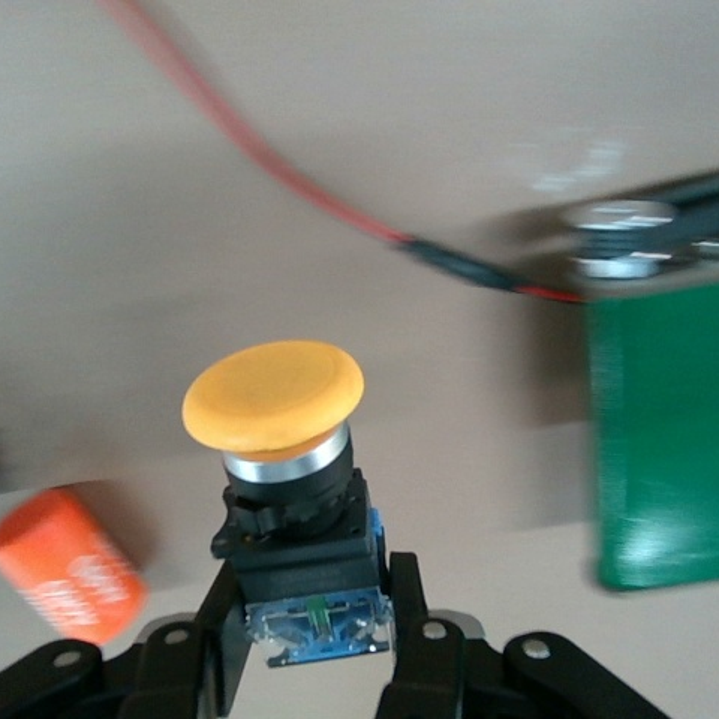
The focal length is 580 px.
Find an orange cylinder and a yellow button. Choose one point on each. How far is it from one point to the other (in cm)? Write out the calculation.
Orange cylinder: at (63, 562), depth ≈ 30.5 cm
Yellow button: at (274, 393), depth ≈ 12.0 cm
Offset across the image ≈ 17.0 cm
Depth offset = 30.5 - 12.0 = 18.5 cm
Straight-line distance = sqrt(offset across the image^2 + depth offset^2) = sqrt(17.0^2 + 18.5^2) = 25.1 cm
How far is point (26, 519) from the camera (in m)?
0.308
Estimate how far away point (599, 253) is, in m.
0.197
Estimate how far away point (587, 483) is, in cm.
32.5
